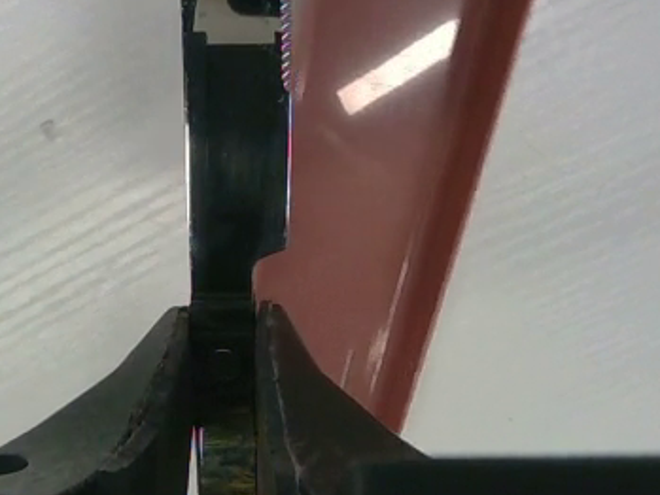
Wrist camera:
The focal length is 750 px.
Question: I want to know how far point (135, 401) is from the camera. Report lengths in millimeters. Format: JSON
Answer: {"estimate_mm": 93}

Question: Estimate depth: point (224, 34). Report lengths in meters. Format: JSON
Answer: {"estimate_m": 0.114}

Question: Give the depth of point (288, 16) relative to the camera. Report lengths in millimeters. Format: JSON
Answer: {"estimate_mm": 115}

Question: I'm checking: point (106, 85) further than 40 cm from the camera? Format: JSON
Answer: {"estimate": false}

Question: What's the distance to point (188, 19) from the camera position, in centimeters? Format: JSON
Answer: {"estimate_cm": 11.2}

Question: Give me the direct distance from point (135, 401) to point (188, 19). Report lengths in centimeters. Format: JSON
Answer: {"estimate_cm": 5.8}

